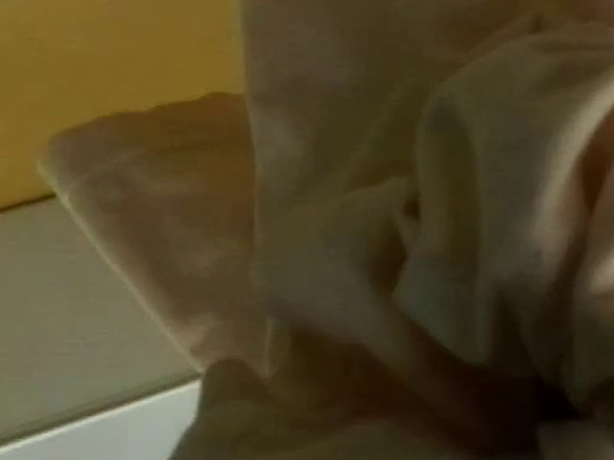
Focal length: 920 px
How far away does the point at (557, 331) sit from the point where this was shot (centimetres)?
13.7

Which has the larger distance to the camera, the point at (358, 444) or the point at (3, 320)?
point at (3, 320)

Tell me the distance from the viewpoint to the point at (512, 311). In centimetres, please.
13.9

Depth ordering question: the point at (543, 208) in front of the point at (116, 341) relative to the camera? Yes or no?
Yes

